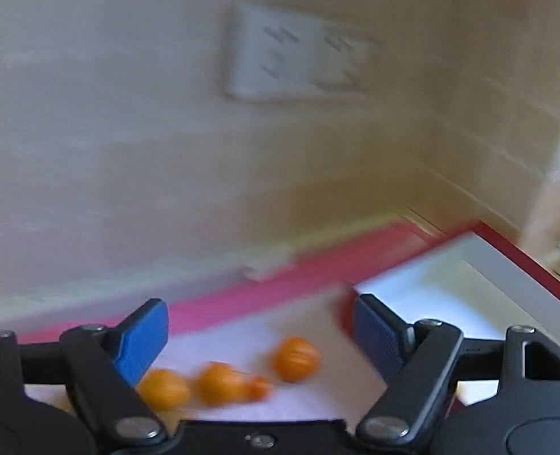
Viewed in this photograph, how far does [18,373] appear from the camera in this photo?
0.071 m

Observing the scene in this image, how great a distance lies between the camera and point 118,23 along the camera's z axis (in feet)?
0.908

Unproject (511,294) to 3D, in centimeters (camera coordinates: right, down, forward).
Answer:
(28.5, 8.6, 46.2)

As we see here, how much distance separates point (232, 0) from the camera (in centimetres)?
31.6

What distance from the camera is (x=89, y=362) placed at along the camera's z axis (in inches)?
3.09

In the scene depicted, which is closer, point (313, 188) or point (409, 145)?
point (313, 188)

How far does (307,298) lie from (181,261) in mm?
143

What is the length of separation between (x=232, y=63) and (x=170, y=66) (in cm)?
5.7

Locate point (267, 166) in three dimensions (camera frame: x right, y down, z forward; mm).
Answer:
(-13, -63, 437)

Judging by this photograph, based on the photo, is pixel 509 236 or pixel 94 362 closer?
pixel 94 362

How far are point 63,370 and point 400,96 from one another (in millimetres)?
490

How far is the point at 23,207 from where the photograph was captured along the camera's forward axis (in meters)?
0.313

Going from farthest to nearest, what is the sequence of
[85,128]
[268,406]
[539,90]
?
[539,90]
[268,406]
[85,128]

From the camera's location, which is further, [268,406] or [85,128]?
[268,406]

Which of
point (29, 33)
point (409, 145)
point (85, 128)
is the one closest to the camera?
point (29, 33)

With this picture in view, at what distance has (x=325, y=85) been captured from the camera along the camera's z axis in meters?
0.415

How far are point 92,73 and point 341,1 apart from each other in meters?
0.246

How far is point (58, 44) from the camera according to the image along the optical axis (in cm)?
26.1

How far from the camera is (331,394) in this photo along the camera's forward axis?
36.1cm

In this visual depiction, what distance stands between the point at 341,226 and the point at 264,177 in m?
0.161

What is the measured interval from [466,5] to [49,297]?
589 millimetres

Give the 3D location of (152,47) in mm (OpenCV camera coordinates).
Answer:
(-101, -143, 303)

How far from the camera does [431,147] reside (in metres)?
0.557
